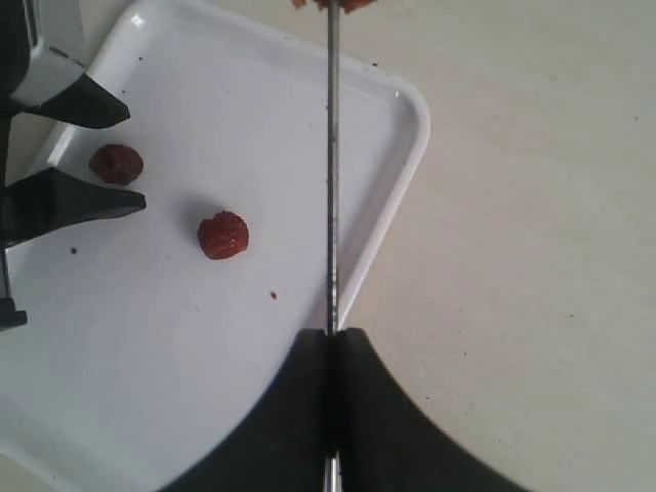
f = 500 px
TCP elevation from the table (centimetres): 13.3
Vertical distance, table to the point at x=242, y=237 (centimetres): 1.5
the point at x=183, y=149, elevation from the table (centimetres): 0.0
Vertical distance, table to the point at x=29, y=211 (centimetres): 6.5
